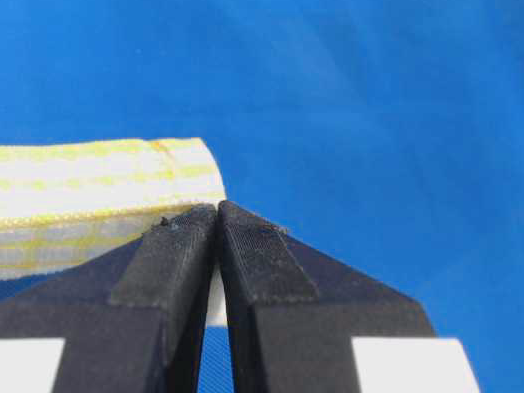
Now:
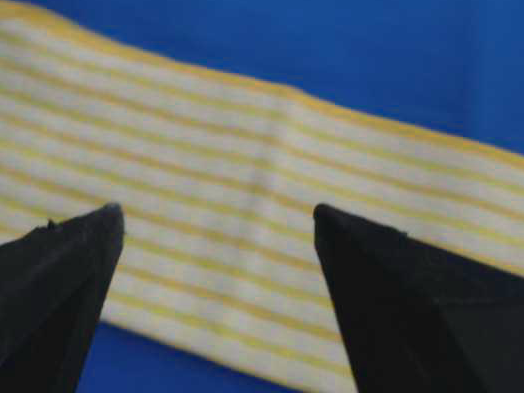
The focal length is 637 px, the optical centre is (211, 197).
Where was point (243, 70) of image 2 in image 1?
out of view
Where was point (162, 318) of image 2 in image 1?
out of view
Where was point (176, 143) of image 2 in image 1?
out of view
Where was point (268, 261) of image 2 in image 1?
out of view
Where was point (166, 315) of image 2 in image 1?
out of view
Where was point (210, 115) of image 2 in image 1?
out of view
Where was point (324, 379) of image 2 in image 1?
out of view
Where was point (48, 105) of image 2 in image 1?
out of view
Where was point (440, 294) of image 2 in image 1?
on the gripper
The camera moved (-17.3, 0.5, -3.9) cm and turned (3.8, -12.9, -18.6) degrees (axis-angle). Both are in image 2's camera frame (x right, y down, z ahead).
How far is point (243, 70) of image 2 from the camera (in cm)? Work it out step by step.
In image 1: out of view, so can't triangulate
Estimated depth ≈ 31.8 cm
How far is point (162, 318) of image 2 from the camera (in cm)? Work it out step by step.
In image 1: out of view, so can't triangulate
Estimated depth ≈ 26.9 cm
